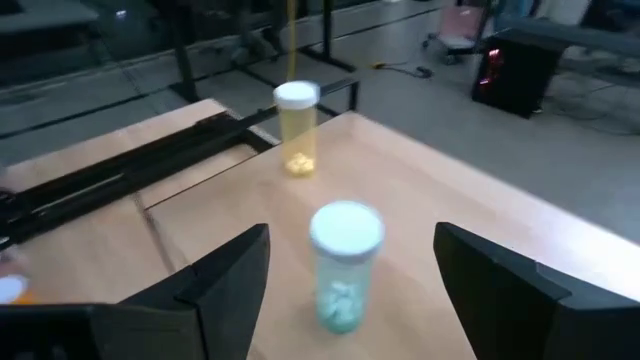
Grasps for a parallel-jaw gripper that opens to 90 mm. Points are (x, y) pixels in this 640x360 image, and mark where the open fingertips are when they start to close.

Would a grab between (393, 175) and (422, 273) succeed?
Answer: No

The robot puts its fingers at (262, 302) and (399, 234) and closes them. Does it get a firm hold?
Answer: Yes

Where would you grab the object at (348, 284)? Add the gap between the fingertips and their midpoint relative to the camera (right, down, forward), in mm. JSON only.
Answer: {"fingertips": [[286, 267], [397, 277]], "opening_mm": 48, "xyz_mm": [6, 40, 141]}

